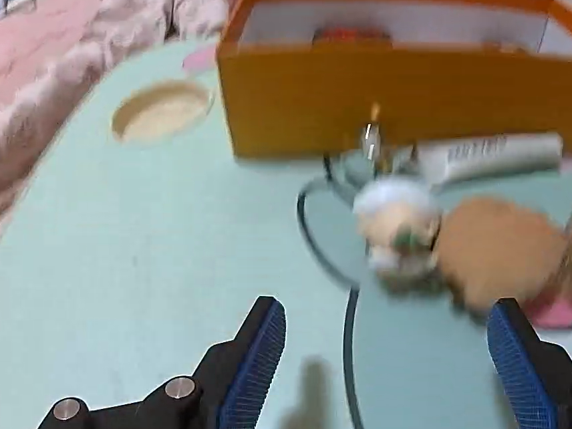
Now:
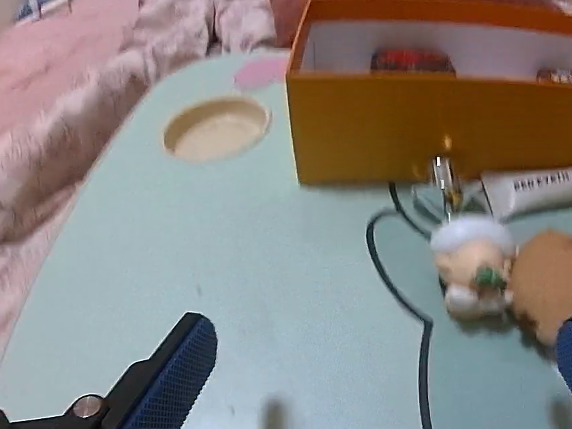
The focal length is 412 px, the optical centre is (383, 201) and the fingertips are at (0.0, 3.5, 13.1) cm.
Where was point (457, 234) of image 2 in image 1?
[380, 197]
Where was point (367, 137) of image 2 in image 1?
[297, 111]
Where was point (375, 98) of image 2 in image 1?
[308, 72]
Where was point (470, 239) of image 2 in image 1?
[392, 201]
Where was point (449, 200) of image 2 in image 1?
[379, 169]
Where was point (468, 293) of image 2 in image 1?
[389, 256]
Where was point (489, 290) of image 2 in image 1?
[413, 253]
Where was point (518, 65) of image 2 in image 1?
[462, 40]
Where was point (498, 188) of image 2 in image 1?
[432, 157]
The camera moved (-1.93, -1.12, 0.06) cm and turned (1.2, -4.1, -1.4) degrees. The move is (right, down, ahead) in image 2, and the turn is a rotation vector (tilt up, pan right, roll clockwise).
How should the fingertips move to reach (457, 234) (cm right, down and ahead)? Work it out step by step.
Match in image 1: (380, 197)
Lens distortion: small
Without the rotation = (380, 197) rotated by (-1.2, 4.1, 1.4) degrees = (410, 206)
Disparity in x = 410 - 457 = -47 px
Pixels from centre = 410 - 383 = 27 px
Depth = (focal length * move right - pixels from centre * move ahead) / disparity = (412 * (-1.93) - 27 * 0.06) / (-47) = (-795.16 - 1.62) / (-47) = -796.78 / (-47) = 17.0 cm
Right of the camera = (x - centre x) * depth / focal length = (457 - 383) * 17.0 / 412 = 3.1 cm
Down from the camera = (y - centre y) * depth / focal length = (234 - 201) * 17.0 / 412 = 1.4 cm
From the fingertips = (right, down, depth) - fingertips = (3.1, 1.4, 17.0) - (0.0, 3.5, 13.1) = (3.1, -2.1, 3.9) cm
Would closing now pinch that exact spot? no
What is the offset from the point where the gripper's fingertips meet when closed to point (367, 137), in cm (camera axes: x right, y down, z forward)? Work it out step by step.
Match in image 1: (297, 111)
Lens distortion: too large to triangulate
Depth by eye ~ 20.1 cm
Right of the camera = (x - centre x) * depth / focal length = (367 - 383) * 20.1 / 412 = -0.8 cm
Down from the camera = (y - centre y) * depth / focal length = (137 - 201) * 20.1 / 412 = -3.1 cm
From the fingertips = (right, down, depth) - fingertips = (-0.8, -3.1, 20.1) - (0.0, 3.5, 13.1) = (-0.8, -6.6, 7.0) cm
Would closing now pinch that exact spot? no
